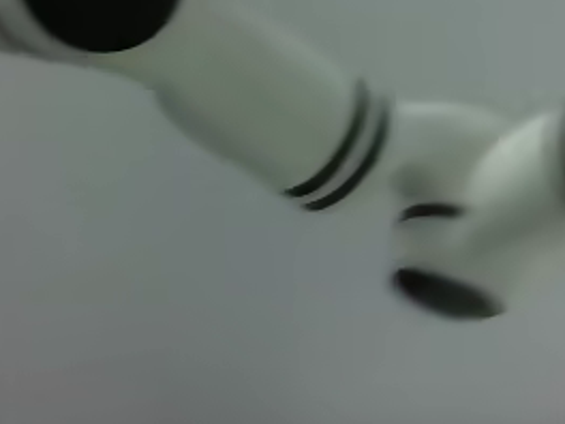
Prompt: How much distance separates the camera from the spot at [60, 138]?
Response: 806 millimetres

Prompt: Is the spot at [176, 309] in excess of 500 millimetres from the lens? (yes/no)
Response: yes

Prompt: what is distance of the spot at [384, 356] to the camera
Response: 818 millimetres

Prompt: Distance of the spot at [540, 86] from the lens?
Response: 771 millimetres

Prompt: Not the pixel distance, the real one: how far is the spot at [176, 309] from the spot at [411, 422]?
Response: 164 millimetres

